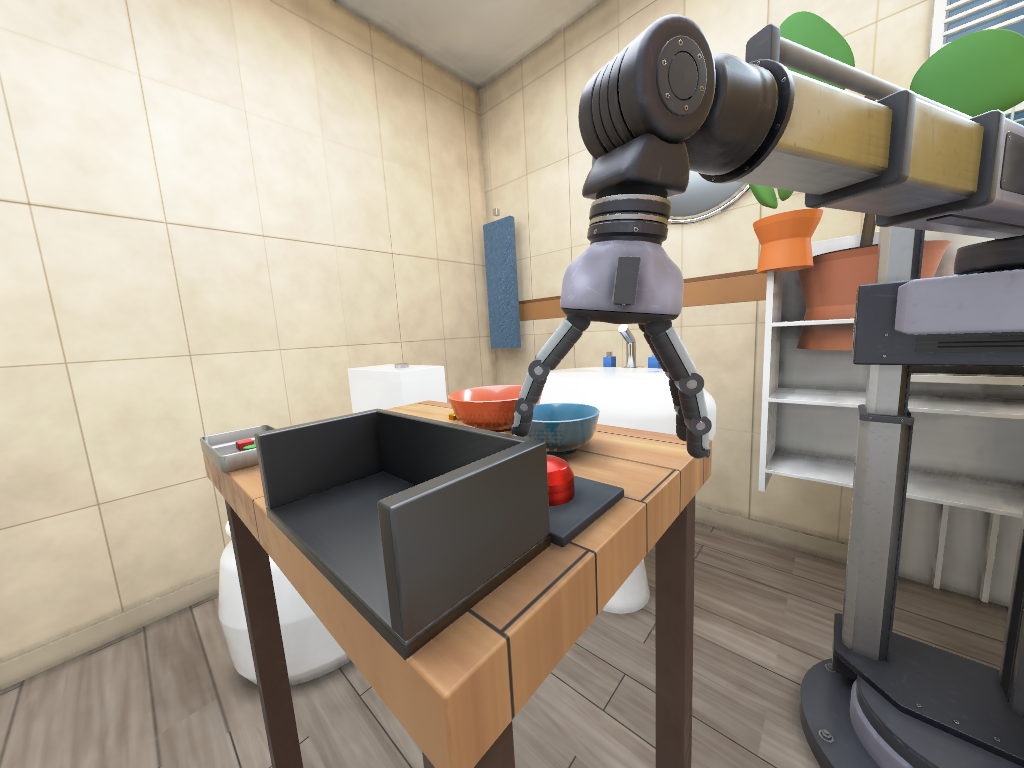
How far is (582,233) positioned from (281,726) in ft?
7.01

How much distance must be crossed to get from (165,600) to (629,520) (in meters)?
1.87

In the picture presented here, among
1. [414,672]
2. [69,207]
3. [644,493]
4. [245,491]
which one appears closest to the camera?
[414,672]

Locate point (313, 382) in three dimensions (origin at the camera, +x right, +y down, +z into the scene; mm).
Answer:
(-935, -7, 1696)

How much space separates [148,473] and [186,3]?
1715mm

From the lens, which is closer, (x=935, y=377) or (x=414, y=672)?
(x=414, y=672)

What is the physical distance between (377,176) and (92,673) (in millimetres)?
2205

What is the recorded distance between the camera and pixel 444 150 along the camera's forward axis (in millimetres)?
2172

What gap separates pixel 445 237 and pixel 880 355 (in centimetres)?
205.4

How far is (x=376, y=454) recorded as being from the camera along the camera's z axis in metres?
0.40

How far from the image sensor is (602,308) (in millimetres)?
266

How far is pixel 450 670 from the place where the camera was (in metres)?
0.17

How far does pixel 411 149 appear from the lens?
6.592 ft

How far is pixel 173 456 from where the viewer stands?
1.35m

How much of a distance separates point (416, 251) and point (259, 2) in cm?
110.6

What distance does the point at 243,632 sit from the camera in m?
0.98

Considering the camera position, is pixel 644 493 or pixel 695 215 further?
pixel 695 215

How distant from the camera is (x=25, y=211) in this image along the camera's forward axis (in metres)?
1.08

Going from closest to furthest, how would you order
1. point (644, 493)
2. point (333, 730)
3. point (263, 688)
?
point (644, 493), point (263, 688), point (333, 730)

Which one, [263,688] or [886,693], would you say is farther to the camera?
[886,693]

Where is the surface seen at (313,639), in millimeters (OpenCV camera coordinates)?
(-564, 727, 1023)

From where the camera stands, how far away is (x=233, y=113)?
4.679 feet

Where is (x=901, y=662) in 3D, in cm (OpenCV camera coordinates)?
(91.7, 65.6, 84.7)
